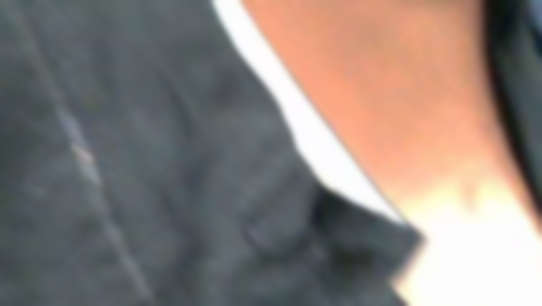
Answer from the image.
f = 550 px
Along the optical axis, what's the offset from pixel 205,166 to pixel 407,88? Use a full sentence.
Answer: Taking pixel 205,166 as the reference, pixel 407,88 is farther away by 14.6 centimeters.
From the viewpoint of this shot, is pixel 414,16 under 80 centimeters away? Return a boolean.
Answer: true
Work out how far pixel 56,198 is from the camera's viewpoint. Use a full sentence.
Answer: The z-distance from the camera to pixel 56,198 is 19.0 centimeters.
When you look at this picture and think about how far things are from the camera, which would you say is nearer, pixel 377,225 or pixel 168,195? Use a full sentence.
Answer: In this photo, of pixel 377,225 and pixel 168,195, the one closer to the camera is pixel 168,195.
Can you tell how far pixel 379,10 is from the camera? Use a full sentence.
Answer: Pixel 379,10 has a depth from the camera of 38.1 centimeters.
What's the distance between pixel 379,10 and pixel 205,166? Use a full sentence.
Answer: The distance from pixel 379,10 to pixel 205,166 is 20.2 centimeters.
